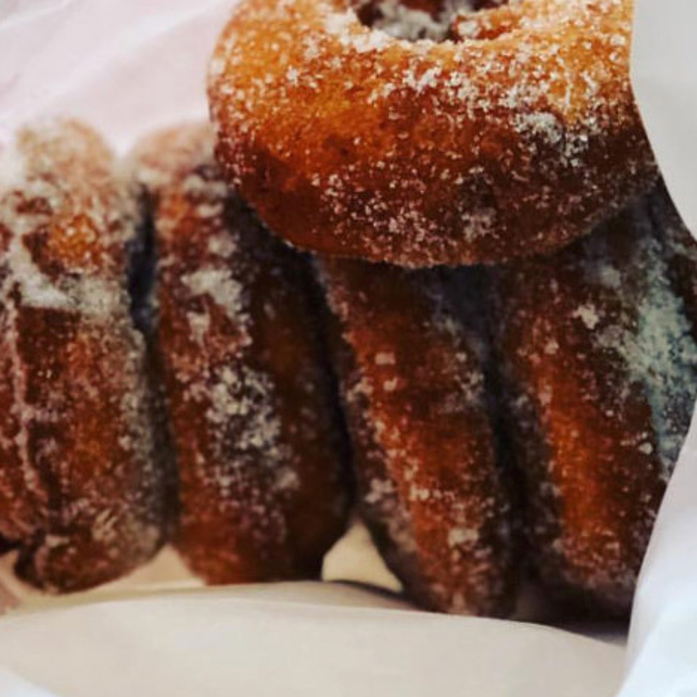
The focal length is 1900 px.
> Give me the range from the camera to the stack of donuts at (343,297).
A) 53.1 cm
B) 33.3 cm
B) 33.3 cm
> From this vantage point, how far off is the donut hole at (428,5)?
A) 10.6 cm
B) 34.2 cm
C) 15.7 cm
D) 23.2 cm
B) 34.2 cm
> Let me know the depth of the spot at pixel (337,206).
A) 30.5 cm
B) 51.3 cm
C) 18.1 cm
A) 30.5 cm
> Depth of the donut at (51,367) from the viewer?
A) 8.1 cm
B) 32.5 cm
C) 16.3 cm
B) 32.5 cm
